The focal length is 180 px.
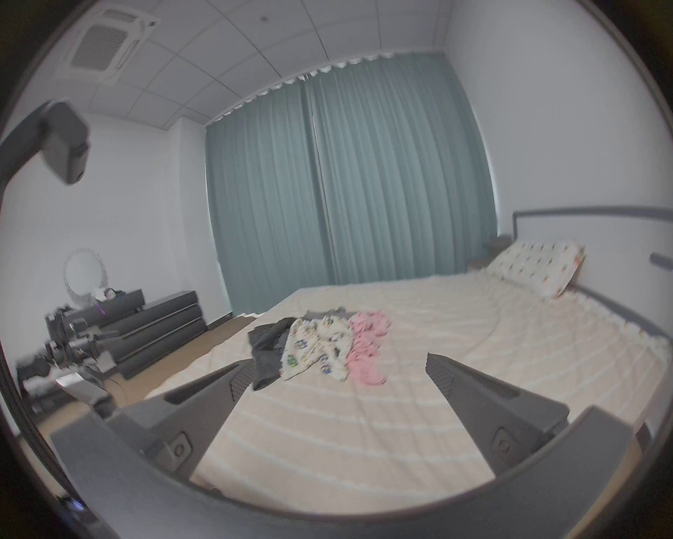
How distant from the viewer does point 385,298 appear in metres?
1.118

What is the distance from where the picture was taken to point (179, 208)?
5.622 ft

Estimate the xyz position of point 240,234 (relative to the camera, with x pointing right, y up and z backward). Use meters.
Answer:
(-1.189, 0.434, -2.081)

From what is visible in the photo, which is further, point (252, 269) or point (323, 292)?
point (252, 269)

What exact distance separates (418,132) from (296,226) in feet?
5.082

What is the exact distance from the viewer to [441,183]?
1.439 m

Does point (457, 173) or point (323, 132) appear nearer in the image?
point (457, 173)

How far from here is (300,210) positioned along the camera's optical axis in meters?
1.815

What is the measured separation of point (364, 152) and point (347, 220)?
688 mm

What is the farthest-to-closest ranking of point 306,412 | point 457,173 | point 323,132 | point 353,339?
1. point 323,132
2. point 457,173
3. point 353,339
4. point 306,412

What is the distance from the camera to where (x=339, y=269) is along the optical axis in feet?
6.021

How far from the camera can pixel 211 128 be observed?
189.7 centimetres

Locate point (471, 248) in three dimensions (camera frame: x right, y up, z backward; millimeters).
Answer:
(1343, 208, -1545)

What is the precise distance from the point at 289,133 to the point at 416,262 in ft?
6.279

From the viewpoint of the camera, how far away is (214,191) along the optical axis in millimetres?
2049

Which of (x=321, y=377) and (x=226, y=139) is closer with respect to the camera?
(x=321, y=377)

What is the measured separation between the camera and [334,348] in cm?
60.8

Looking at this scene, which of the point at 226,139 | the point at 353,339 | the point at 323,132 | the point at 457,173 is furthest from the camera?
the point at 226,139

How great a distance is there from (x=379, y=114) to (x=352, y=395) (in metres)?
2.150

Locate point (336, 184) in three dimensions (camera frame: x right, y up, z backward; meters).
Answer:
(0.001, 0.834, -1.677)

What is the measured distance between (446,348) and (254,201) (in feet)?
7.261

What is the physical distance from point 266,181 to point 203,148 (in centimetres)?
137.2

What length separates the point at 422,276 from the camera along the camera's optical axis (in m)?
1.640
